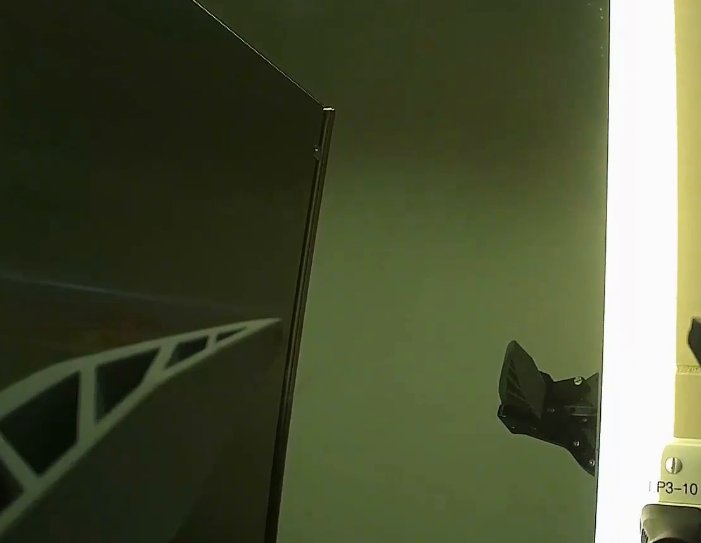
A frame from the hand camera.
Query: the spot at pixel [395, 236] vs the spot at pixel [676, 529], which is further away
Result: spot at pixel [395, 236]
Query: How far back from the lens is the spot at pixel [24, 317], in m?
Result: 0.684
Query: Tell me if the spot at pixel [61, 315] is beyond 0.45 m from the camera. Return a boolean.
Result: True
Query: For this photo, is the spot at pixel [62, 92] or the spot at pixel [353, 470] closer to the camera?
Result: spot at pixel [62, 92]
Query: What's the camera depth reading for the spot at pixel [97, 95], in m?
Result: 0.763
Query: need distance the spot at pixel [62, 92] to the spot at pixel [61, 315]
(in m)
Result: 0.250
